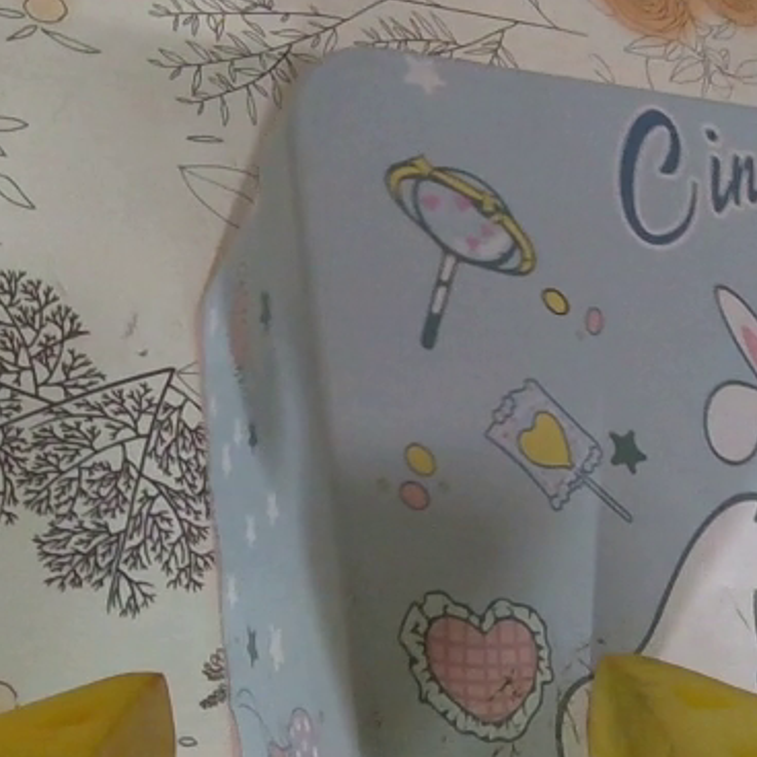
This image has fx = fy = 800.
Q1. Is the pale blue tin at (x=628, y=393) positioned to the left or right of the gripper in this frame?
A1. Right, no doubt.

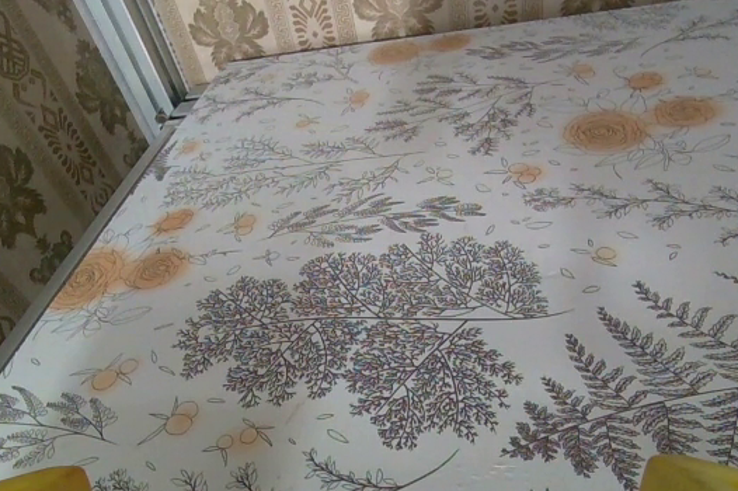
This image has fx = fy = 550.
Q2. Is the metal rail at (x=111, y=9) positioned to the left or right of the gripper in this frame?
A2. Left, no doubt.

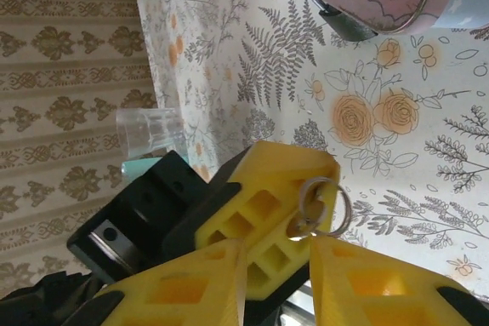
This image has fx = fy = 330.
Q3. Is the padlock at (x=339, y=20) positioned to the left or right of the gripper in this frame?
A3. Right, no doubt.

